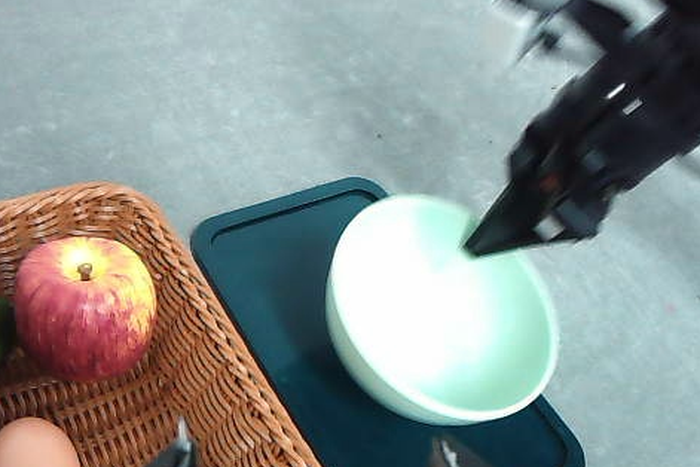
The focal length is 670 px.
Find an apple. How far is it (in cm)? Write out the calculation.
Position in the image: (85, 293)
Edge pixels: (84, 237), (84, 379)
Span in the image = 379 − 237 = 142 px
True span ≈ 7.5 cm
Depth = focal length × true span / span in the image = 670 × 7.5 / 142 = 35.4 cm
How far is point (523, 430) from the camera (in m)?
0.444
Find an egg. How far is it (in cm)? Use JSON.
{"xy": [31, 464], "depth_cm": 30.8}
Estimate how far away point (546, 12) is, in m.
0.345
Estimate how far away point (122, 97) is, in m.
0.531
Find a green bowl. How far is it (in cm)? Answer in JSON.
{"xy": [445, 333], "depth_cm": 44.6}
